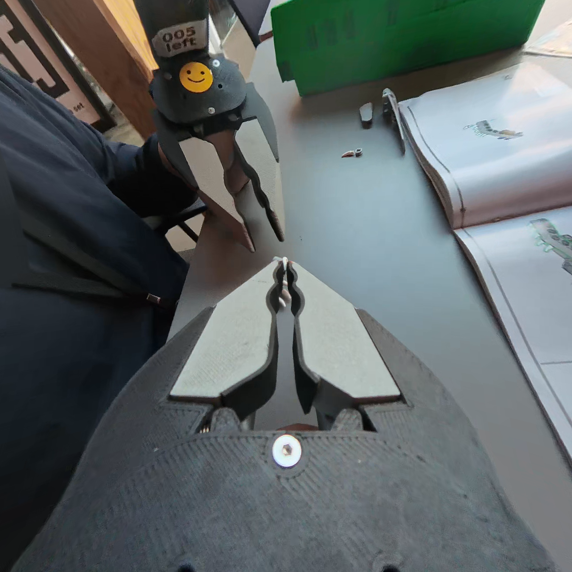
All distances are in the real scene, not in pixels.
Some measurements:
how far away is the spot at pixel x=170, y=200 from the spot at pixel x=546, y=371
=> ~43.7 centimeters
What is the distance between the camera and the spot at pixel x=457, y=197?
=> The depth is 17.0 centimeters.
Any idea how far the spot at pixel x=439, y=123 is from the spot at pixel x=150, y=14?
=> Straight line: 24.4 centimeters.
Estimate the distance between the camera and the spot at pixel x=170, y=200.
=> About 37.3 centimeters.
Measure the spot at pixel x=10, y=379 to the spot at pixel x=555, y=125, straight line.
=> I get 44.5 centimeters.
State how much farther from the camera the spot at pixel x=10, y=379 is than the spot at pixel x=150, y=14.
=> My estimate is 2.8 centimeters.
